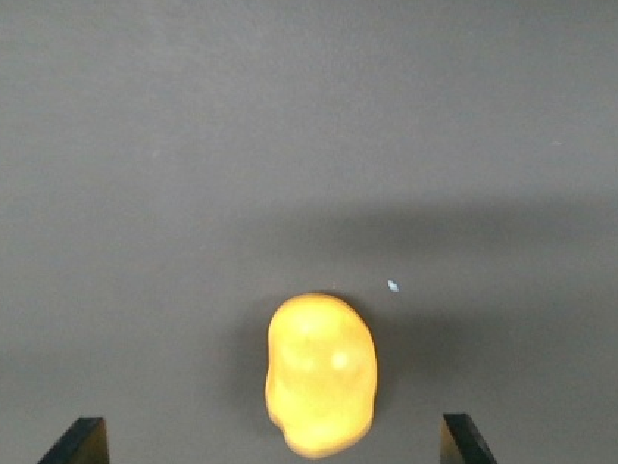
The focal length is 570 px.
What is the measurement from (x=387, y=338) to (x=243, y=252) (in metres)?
0.103

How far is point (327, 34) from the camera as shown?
1.056 ft

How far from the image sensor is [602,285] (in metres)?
0.346

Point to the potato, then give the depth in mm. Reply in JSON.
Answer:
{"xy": [321, 374], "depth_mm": 304}

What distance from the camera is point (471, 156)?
0.333 m

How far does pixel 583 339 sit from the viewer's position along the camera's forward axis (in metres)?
0.352

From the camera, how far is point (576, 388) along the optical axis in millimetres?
358

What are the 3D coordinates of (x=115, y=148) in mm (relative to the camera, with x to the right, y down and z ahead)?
(-113, -49, 333)

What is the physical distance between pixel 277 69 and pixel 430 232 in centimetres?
13.0

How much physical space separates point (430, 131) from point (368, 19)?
72mm

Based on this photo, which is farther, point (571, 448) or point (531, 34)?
point (571, 448)

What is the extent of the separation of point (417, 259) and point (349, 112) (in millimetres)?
96

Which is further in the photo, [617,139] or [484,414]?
[484,414]

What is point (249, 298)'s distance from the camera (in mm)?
349

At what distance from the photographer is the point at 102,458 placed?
0.488ft

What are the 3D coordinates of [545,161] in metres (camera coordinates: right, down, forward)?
(0.139, -0.041, 0.334)

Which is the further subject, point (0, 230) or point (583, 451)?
point (583, 451)

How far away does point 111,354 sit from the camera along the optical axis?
0.355 metres
